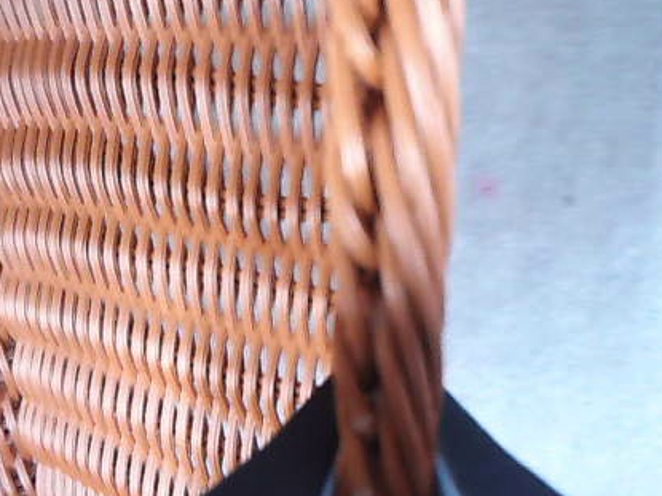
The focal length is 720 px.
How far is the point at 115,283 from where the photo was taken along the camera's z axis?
0.210 metres

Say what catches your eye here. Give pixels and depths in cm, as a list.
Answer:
- basket (152, 179): 19.8 cm

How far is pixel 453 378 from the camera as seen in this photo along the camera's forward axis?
34.3 cm

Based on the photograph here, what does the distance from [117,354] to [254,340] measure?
0.169 feet

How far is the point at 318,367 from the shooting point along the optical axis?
17.3 cm

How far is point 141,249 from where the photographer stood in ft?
0.667

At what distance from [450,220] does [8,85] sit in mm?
181

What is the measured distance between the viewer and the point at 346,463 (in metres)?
0.093

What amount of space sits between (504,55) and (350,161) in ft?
0.853

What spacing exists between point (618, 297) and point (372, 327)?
266 millimetres

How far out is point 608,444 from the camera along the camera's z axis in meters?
0.331

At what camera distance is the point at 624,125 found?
31.7 centimetres

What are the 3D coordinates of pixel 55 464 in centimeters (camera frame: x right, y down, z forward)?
(-8.7, 6.9, 23.7)

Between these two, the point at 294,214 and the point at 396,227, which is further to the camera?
the point at 294,214

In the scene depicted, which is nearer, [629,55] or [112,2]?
[112,2]

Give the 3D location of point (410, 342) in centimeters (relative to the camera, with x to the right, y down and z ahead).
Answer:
(1.0, 1.2, 9.0)

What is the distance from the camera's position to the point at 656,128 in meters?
0.314
